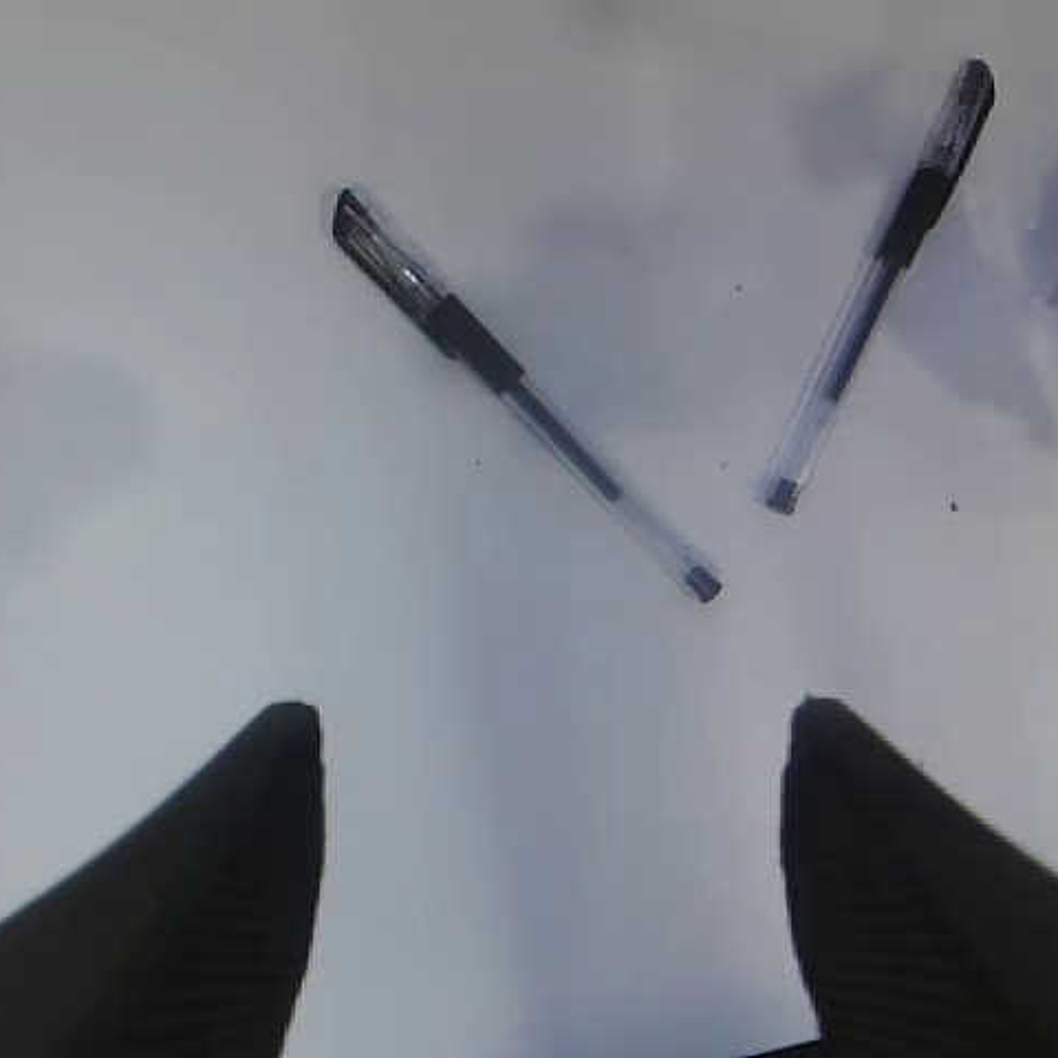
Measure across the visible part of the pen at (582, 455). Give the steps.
Real span ≈ 15.1 cm
Opposite edges: (337, 204), (717, 594)
Span in pixels = √((717 - 337)² + (594 - 204)²) = 545 px
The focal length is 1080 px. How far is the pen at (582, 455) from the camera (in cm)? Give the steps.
Distance = focal length · real span / span in pixels = 1080 · 15.1 / 545 = 29.9 cm
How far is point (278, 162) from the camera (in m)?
0.296
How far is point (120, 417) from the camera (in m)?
0.286
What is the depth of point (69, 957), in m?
0.072
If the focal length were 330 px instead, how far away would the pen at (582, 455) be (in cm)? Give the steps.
Distance = focal length · real span / span in pixels = 330 · 15.1 / 545 = 9.1 cm
